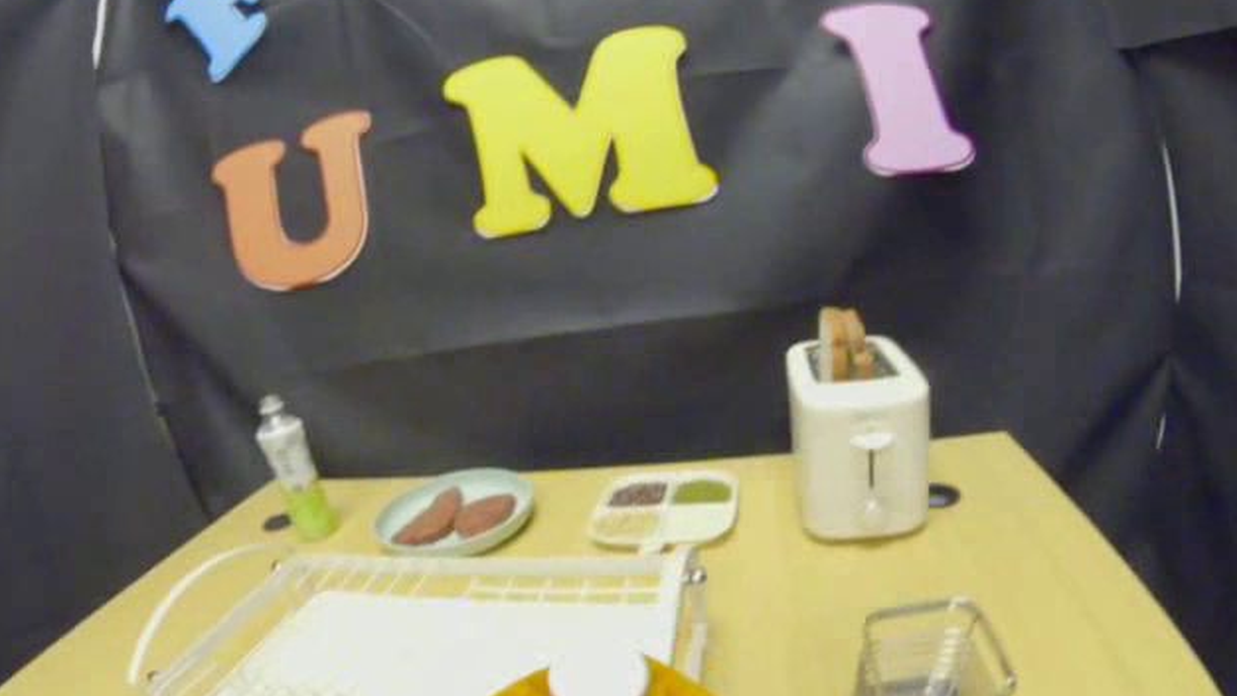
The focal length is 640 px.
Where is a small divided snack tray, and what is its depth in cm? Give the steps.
Pixel: (664, 507)
Edges: (592, 515), (736, 505)
Size in the image = sqrt((736 - 592)^2 + (515 - 505)^2) = 144 px
Actual size ≈ 15.9 cm
Distance = focal length * actual size / size in the image = 640 * 15.9 / 144 = 70.7 cm
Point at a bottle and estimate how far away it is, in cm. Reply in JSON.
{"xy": [295, 467], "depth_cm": 71.4}
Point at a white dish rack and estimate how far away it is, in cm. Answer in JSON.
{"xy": [342, 661], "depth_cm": 47.6}
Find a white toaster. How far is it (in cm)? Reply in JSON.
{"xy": [858, 435], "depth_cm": 53.6}
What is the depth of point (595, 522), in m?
0.69
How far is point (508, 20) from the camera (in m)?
0.75
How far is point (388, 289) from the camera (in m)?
0.91
